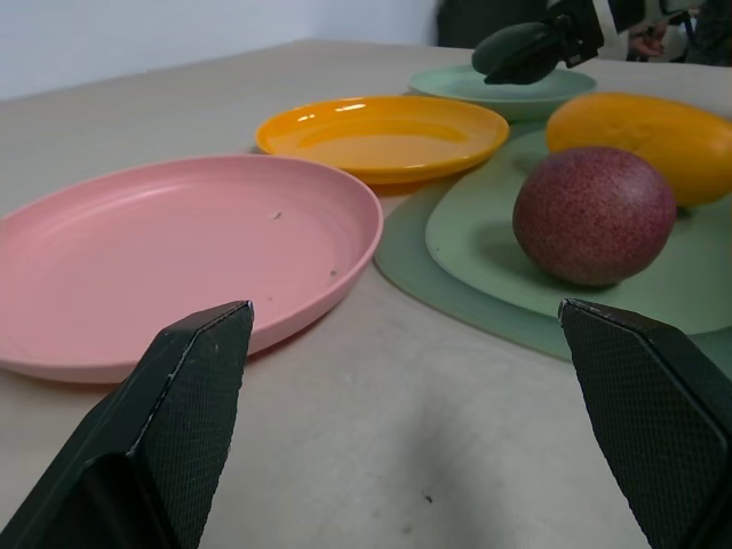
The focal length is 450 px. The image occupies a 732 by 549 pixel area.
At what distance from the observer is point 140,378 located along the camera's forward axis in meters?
0.067

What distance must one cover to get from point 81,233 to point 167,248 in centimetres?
6.0

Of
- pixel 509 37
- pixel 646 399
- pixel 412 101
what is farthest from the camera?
pixel 412 101

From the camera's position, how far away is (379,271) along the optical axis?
0.220 meters

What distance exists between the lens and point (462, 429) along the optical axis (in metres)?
0.145

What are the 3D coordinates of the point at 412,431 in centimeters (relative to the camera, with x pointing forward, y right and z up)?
(14.5, 1.5, -5.0)

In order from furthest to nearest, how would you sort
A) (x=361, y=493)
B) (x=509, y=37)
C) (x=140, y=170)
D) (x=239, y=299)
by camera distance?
(x=509, y=37) > (x=140, y=170) > (x=239, y=299) > (x=361, y=493)

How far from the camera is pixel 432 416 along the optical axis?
149mm

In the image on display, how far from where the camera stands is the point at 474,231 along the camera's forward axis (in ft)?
0.793

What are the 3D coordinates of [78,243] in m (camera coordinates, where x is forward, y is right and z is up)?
(0.248, -0.160, 0.019)

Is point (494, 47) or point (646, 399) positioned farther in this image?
point (494, 47)

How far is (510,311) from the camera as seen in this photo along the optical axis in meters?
0.187

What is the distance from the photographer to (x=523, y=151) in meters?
0.339

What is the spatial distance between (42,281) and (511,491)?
227mm

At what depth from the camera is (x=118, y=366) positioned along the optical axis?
14.6 centimetres

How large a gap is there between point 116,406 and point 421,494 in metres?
0.093

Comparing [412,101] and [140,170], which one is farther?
[412,101]

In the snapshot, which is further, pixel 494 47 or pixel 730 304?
pixel 494 47

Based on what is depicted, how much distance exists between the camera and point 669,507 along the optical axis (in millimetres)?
65

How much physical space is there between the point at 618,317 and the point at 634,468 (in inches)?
1.01

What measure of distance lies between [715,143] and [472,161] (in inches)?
5.16

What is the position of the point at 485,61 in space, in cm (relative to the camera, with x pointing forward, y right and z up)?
(38.6, 10.3, 18.7)

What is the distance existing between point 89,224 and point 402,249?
0.613 feet
